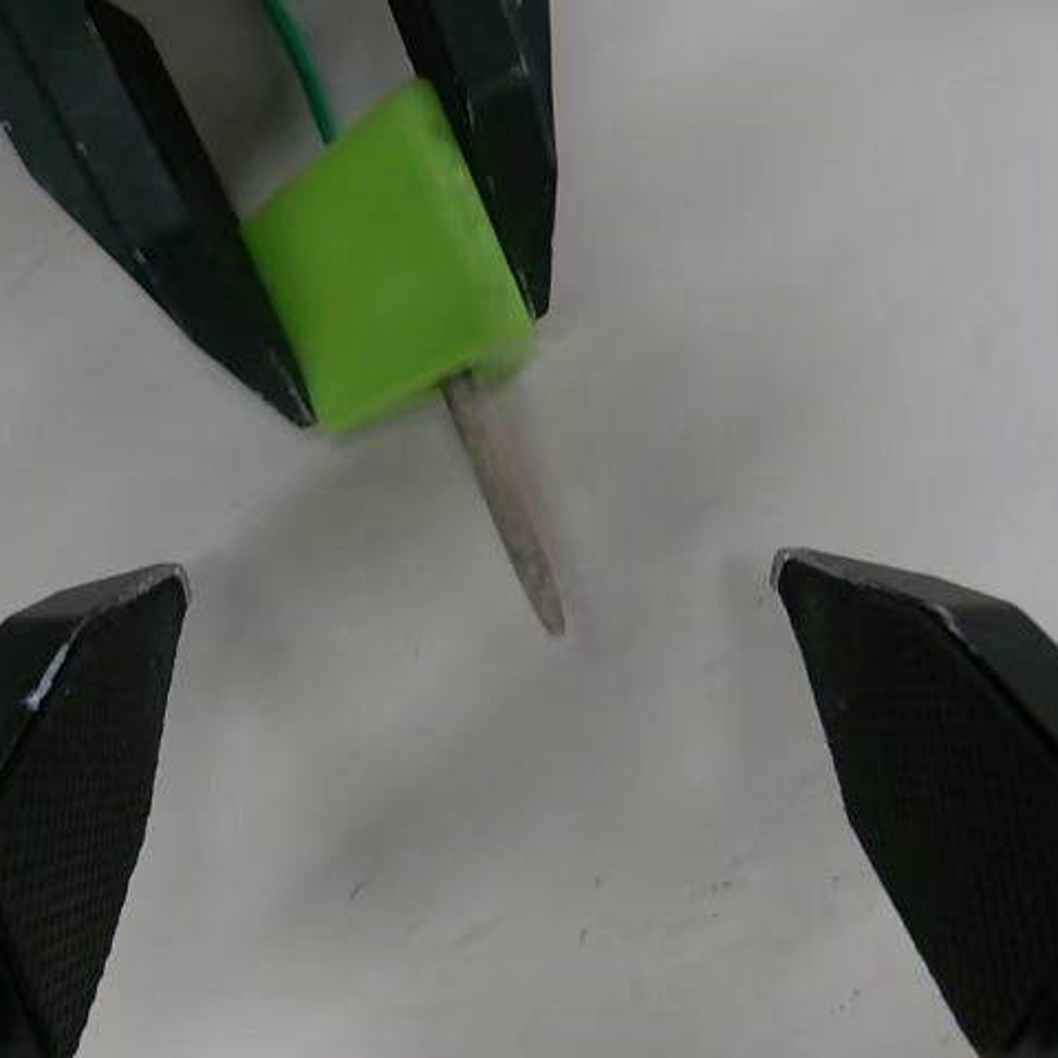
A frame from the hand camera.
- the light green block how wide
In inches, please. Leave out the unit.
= 1.1
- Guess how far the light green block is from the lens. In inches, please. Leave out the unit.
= 3.8
